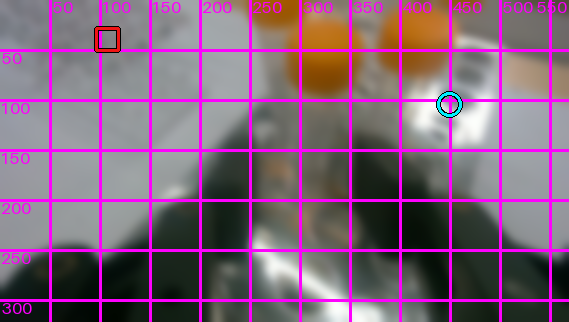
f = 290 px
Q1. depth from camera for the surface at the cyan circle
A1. 14.3 centimeters

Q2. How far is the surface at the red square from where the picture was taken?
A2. 19.3 centimeters

